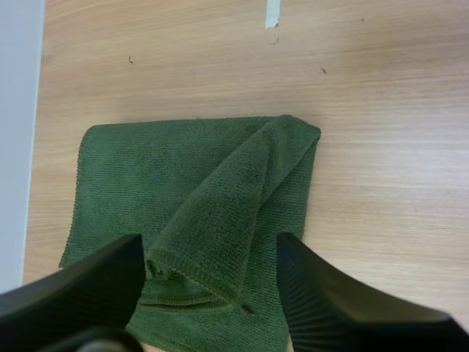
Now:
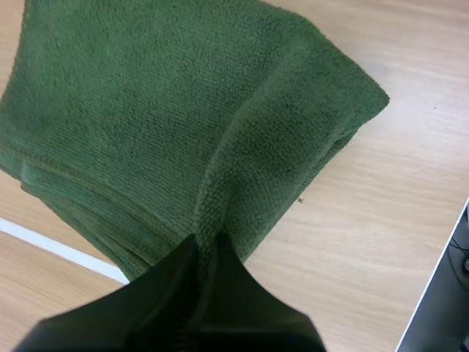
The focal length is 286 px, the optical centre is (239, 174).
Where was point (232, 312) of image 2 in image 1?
on the gripper
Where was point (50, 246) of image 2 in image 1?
out of view
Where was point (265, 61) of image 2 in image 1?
[272, 205]
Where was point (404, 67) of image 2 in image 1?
[379, 186]
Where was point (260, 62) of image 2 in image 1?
[269, 206]
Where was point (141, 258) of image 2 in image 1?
out of view
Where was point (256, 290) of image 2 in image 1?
on the gripper
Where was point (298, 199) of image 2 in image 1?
hidden
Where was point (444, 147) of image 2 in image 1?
[437, 241]
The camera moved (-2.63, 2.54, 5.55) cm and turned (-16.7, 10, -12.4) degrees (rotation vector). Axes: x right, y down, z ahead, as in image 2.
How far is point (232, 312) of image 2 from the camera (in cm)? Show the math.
Same point in image 1: it moves with the camera, so can't triangulate
Depth by eye ~ 6.0 cm
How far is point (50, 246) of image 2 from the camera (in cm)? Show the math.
Same point in image 1: out of view, so can't triangulate
Depth by eye ~ 23.8 cm
